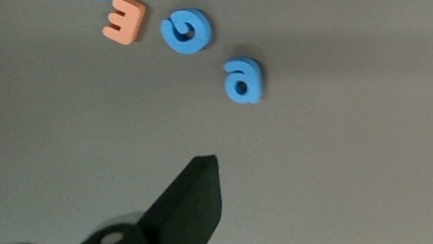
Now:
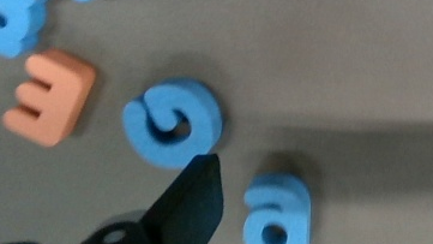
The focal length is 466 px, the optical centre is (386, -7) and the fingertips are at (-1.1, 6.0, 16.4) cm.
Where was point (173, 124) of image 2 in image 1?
[186, 30]
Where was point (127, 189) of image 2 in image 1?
[165, 67]
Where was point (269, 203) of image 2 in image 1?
[237, 70]
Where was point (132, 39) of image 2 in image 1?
out of view
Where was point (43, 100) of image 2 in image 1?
[121, 21]
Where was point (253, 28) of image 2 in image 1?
out of view
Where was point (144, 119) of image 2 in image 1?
[171, 28]
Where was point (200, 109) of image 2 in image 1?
[199, 22]
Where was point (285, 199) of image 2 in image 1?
[245, 68]
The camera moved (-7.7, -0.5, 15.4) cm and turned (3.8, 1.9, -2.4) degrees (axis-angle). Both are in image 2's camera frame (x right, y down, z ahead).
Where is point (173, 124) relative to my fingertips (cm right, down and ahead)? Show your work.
Match in image 1: (186, 30)
Lens distortion: small
Without the rotation = (186, 30) rotated by (-3.8, -1.9, 2.4) degrees = (164, 53)
Disparity in y = 53 - 124 = -71 px
Pixels from centre = 53 - (-7) = 60 px
Depth = (focal length * move down - pixels from centre * move ahead) / disparity = (466 * (-0.5) - 60 * 15.4) / (-71) = (-233 - 924) / (-71) = -1157 / (-71) = 16.3 cm
Right of the camera = (x - centre x) * depth / focal length = (173 - 386) * 16.3 / 466 = -7.5 cm
Down from the camera = (y - centre y) * depth / focal length = (124 - (-7)) * 16.3 / 466 = 4.6 cm
From the fingertips = (right, down, depth) - fingertips = (-7.5, 4.6, 16.3) - (-1.1, 6.0, 16.4) = (-6.4, -1.4, -0.1) cm
Between the fingers? no
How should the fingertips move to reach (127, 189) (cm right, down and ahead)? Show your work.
Match in image 1: (165, 67)
Lens distortion: small
Without the rotation = (165, 67) rotated by (-3.8, -1.9, 2.4) degrees = (139, 91)
Disparity in y = 91 - 189 = -98 px
Pixels from centre = 91 - (-7) = 98 px
Depth = (focal length * move down - pixels from centre * move ahead) / disparity = (466 * (-0.5) - 98 * 15.4) / (-98) = (-233 - 1509.2) / (-98) = -1742.2 / (-98) = 17.8 cm
Right of the camera: about -10.0 cm
Down from the camera: about 7.6 cm
From the fingertips = (right, down, depth) - fingertips = (-10.0, 7.6, 17.8) - (-1.1, 6.0, 16.4) = (-8.9, 1.6, 1.4) cm
Between the fingers? no
